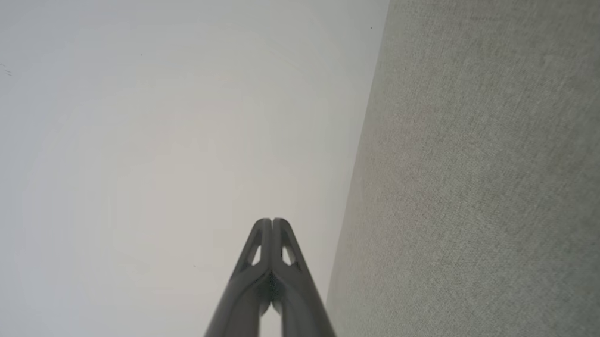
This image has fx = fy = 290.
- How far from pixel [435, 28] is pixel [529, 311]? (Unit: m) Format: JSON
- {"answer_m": 0.197}
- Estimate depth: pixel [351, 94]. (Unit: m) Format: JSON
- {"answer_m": 0.594}
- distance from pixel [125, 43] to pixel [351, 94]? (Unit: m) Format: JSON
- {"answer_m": 0.417}
